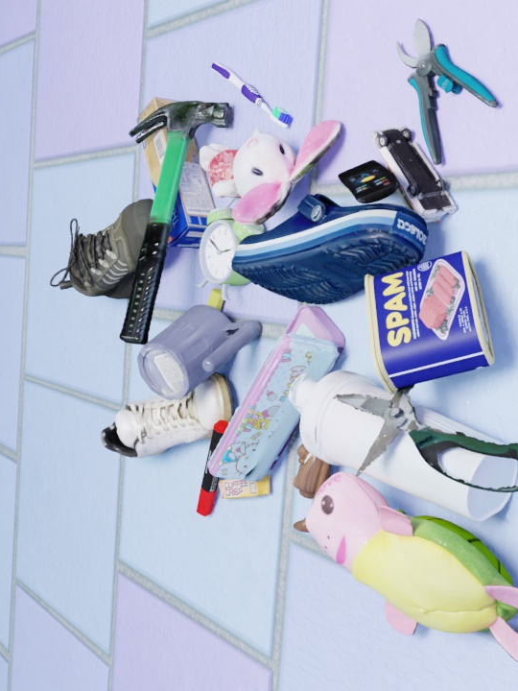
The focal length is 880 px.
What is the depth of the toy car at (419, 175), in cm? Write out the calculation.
Opposite edges: (384, 130), (443, 218)
Actual span ≈ 10.2 cm
Span in pixels = √((443 - 384)² + (218 - 130)²) = 106 px
Depth = focal length × actual span / span in pixels = 880 × 10.2 / 106 = 84.7 cm
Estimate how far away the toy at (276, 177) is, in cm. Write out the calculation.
Opposite edges: (202, 165), (342, 125)
Actual span ≈ 16.6 cm
Span in pixels = √((342 - 202)² + (165 - 125)²) = 146 px
Depth = focal length × actual span / span in pixels = 880 × 16.6 / 146 = 100.1 cm
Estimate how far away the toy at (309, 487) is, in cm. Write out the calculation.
Opposite edges: (313, 455), (303, 532)
Actual span ≈ 8.4 cm
Span in pixels = √((313 - 303)² + (532 - 455)²) = 78 px
Depth = focal length × actual span / span in pixels = 880 × 8.4 / 78 = 94.8 cm
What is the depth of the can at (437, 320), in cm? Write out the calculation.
Opposite edges: (369, 336), (484, 305)
Actual span ≈ 10.5 cm
Span in pixels = √((484 - 369)² + (336 - 305)²) = 119 px
Depth = focal length × actual span / span in pixels = 880 × 10.5 / 119 = 77.6 cm
